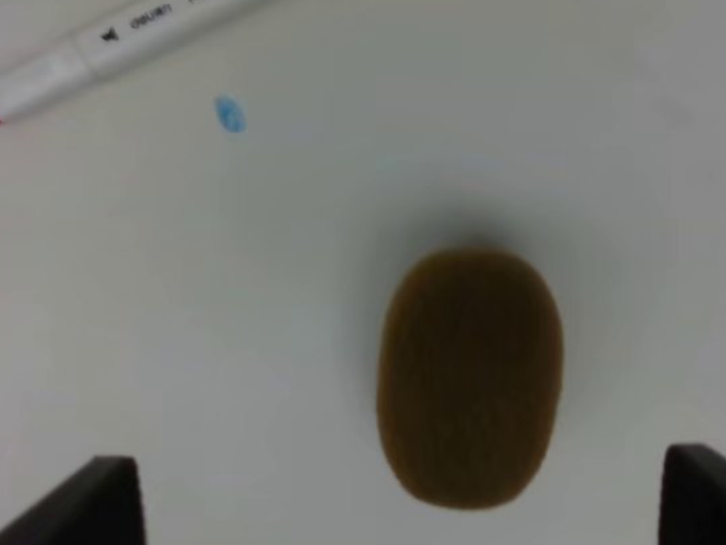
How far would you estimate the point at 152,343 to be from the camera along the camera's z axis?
0.27 meters

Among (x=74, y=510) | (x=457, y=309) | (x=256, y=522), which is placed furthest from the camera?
(x=256, y=522)

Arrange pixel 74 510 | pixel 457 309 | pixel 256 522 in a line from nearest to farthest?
pixel 74 510, pixel 457 309, pixel 256 522

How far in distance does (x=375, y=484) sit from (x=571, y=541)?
0.07 metres

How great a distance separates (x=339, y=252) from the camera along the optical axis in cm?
26.6

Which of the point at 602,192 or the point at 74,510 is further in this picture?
the point at 602,192

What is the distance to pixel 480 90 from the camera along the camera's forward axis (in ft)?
0.85

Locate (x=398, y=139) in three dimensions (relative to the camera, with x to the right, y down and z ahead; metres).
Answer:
(0.011, -0.043, 0.261)

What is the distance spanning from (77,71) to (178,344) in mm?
90

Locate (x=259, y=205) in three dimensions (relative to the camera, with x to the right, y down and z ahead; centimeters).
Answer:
(-3.4, -2.2, 26.2)

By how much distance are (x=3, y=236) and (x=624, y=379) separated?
21.0 cm

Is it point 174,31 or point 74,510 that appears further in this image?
point 174,31

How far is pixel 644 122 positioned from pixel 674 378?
0.288 feet

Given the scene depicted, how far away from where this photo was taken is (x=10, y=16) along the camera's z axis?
25.0cm

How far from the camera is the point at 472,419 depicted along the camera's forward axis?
236 millimetres

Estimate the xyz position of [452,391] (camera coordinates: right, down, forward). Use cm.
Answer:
(2.6, 3.5, 23.4)

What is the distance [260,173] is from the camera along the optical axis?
0.855 feet

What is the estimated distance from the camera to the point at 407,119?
0.853 ft

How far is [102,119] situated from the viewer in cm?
25.6

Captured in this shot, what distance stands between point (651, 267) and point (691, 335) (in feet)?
0.09

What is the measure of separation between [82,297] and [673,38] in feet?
0.68

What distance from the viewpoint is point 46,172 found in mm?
257
